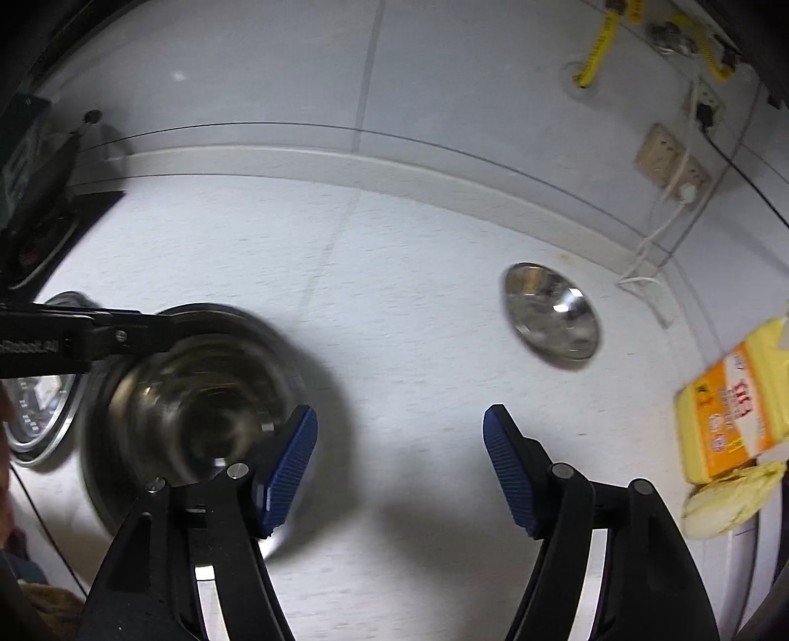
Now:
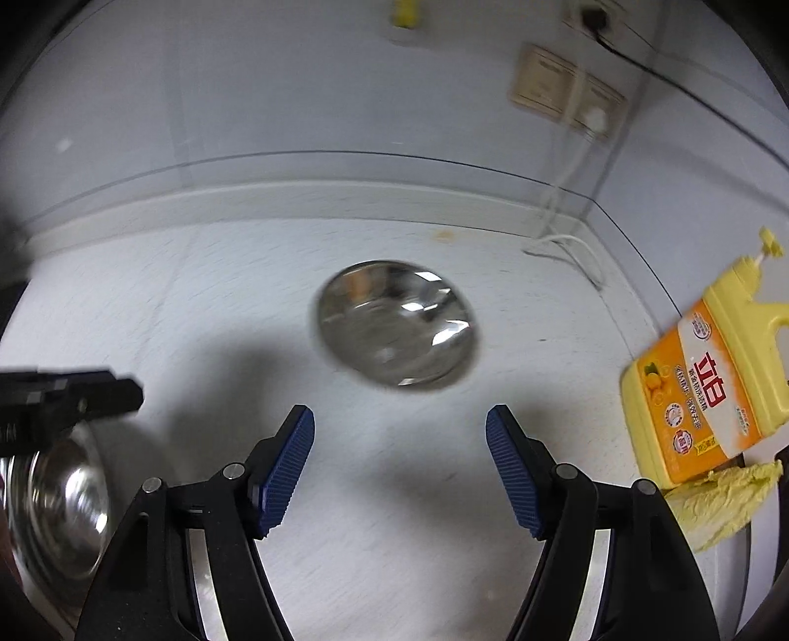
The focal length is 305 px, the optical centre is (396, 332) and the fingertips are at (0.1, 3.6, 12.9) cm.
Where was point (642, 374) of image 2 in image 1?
[695, 392]
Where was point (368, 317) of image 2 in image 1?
[524, 305]
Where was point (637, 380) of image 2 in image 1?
[691, 396]
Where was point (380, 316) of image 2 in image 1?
[532, 307]
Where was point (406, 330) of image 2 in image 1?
[550, 322]
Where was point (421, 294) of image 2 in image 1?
[566, 298]
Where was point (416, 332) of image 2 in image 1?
[558, 325]
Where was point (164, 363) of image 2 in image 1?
[346, 301]
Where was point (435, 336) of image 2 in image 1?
[573, 332]
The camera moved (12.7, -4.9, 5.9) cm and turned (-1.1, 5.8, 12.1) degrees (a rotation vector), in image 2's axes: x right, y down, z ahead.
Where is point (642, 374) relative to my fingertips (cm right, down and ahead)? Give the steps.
Same point in image 1: (695, 392)
Lens distortion: too large to triangulate
Depth by eye ≈ 22.5 cm
Right of the camera ≈ 24.2 cm
Down from the camera ≈ 4.1 cm
Offset = (right, down, depth) − fingertips = (24.2, 4.1, 22.5) − (0.1, 3.6, 12.9) = (24.1, 0.5, 9.6) cm
Between the fingers? no
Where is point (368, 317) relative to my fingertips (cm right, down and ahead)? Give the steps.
Same point in image 1: (524, 305)
Lens distortion: too large to triangulate
Depth by eye ≈ 26.2 cm
Right of the camera = (x − centre x) × depth / focal length = (368 − 396) × 26.2 / 305 = -2.4 cm
Down from the camera = (y − centre y) × depth / focal length = (317 − 332) × 26.2 / 305 = -1.3 cm
Offset = (right, down, depth) − fingertips = (-2.4, -1.3, 26.2) − (0.1, 3.6, 12.9) = (-2.5, -4.9, 13.3) cm
Between the fingers? no
